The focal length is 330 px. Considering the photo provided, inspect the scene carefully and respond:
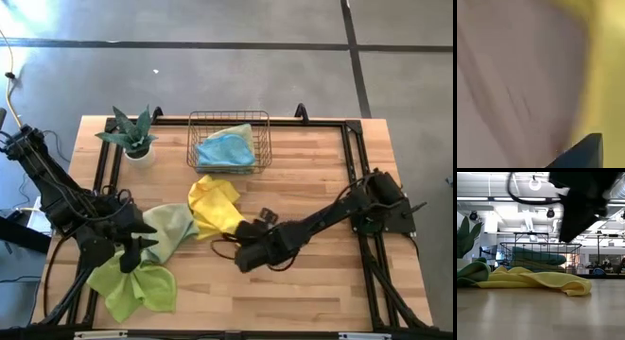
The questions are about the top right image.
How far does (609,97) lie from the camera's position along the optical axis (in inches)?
7.11

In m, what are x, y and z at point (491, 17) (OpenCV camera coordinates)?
(-0.028, -0.040, 0.210)

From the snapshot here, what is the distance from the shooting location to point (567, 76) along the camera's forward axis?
0.198m

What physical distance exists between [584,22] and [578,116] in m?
0.060

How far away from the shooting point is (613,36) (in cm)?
18.3

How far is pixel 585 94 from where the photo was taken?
7.52 inches

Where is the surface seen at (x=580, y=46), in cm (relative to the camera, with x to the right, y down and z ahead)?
(2.5, -2.3, 20.1)

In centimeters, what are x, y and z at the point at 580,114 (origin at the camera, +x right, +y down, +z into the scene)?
(2.3, 1.8, 19.1)

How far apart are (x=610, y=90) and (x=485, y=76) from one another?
0.073 metres

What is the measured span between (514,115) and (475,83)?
0.095ft

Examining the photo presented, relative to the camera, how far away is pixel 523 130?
0.631ft

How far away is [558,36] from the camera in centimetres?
20.4

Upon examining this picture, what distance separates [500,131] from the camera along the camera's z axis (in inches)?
7.61

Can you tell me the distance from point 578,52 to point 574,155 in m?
0.123

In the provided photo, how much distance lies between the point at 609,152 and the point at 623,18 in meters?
0.077

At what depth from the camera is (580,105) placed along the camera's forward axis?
0.193m

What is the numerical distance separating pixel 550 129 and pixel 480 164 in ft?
0.136

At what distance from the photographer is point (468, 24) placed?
210mm
